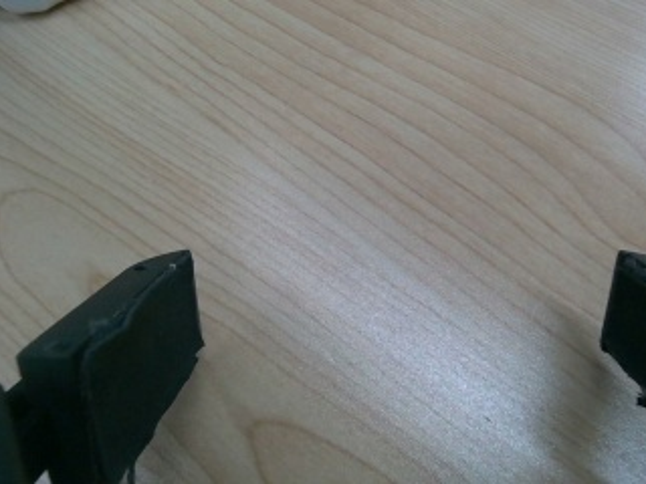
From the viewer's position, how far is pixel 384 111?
0.452 ft

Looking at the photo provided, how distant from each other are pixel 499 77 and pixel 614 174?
4.9cm

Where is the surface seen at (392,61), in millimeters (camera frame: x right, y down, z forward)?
(24, -62, 148)

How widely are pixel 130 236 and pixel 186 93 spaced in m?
0.054

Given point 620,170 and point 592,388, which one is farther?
point 620,170

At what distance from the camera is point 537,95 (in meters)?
0.136

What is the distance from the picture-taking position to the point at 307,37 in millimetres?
158

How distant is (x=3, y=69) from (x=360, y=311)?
5.98 inches

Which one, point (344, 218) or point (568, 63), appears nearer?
point (344, 218)

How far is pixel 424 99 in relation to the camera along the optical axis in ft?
0.455

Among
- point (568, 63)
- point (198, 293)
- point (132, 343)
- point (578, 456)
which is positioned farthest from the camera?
point (568, 63)

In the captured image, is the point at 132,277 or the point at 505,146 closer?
the point at 132,277

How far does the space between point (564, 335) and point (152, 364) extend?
89mm

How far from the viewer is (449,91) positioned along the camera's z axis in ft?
0.458

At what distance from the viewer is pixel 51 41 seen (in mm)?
167

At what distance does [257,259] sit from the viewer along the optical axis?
11.7 cm

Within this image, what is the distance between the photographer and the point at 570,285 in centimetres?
10.6

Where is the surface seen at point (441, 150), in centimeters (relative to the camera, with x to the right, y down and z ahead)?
(3.5, -2.8, 12.9)

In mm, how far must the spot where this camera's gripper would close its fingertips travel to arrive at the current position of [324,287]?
19

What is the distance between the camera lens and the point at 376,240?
0.381 ft

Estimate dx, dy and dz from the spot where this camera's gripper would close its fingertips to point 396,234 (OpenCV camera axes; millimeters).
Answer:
(1, -8, 5)

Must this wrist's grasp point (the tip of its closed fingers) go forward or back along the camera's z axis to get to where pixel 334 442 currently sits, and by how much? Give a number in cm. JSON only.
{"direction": "back", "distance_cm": 1.7}

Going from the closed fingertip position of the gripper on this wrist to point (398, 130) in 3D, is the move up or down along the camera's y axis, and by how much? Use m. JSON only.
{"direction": "up", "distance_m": 0.041}

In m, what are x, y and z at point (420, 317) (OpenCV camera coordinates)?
(0.024, 0.018, 0.105)

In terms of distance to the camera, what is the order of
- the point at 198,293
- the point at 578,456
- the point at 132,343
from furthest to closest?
the point at 198,293 > the point at 578,456 > the point at 132,343

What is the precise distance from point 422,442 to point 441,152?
8.0 centimetres

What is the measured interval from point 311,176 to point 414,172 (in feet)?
0.098
